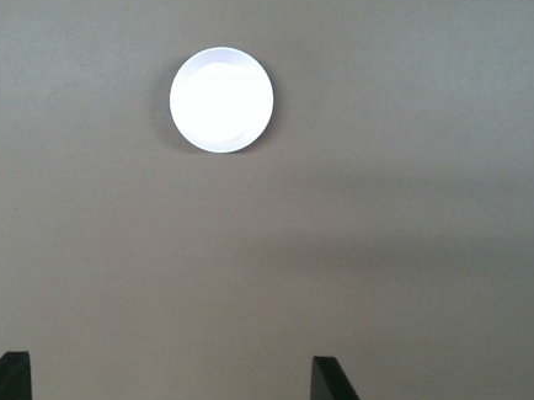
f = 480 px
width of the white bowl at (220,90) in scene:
12.1 centimetres.
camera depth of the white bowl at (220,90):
58.9 centimetres.
